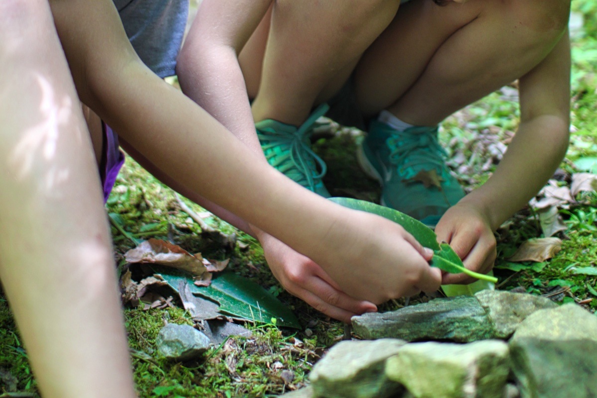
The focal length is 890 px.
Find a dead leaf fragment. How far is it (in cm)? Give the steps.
Location: (167, 256)
Edge pixels: (129, 250), (208, 262)
Size in pixels = √((208 - 129)² + (262 - 250)²) = 80 px
True size ≈ 9.2 cm
Depth = focal length · true size / size in pixels = 890 · 9.2 / 80 = 102.3 cm
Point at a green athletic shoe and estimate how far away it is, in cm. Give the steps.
Location: (411, 170)
Edge pixels: (370, 126), (445, 210)
Size in pixels = √((445 - 370)² + (210 - 126)²) = 113 px
True size ≈ 15.1 cm
Depth = focal length · true size / size in pixels = 890 · 15.1 / 113 = 118.9 cm
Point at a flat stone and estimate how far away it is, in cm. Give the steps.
Location: (429, 322)
Edge pixels: (352, 326), (488, 319)
Size in pixels = √((488 - 352)² + (326 - 319)²) = 136 px
True size ≈ 13.7 cm
Depth = focal length · true size / size in pixels = 890 · 13.7 / 136 = 89.7 cm
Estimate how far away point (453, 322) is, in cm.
89.9
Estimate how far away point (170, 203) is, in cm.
120.3
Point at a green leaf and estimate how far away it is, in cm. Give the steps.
Location: (419, 233)
Edge pixels: (332, 197), (494, 282)
Size in pixels = √((494 - 332)² + (282 - 197)²) = 183 px
True size ≈ 19.2 cm
Depth = focal length · true size / size in pixels = 890 · 19.2 / 183 = 93.4 cm
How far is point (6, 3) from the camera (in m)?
0.785
